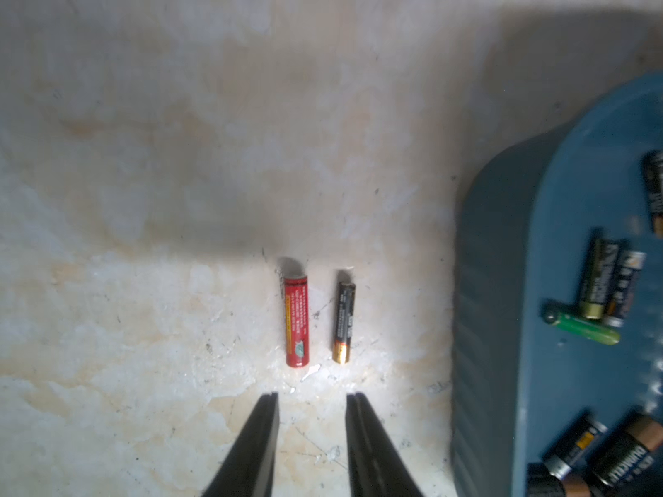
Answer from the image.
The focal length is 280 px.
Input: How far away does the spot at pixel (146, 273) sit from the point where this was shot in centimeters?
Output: 14.8 centimeters
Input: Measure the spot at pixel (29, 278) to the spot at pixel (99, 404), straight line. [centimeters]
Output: 7.6 centimeters
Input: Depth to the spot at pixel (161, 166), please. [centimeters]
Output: 14.2 centimeters
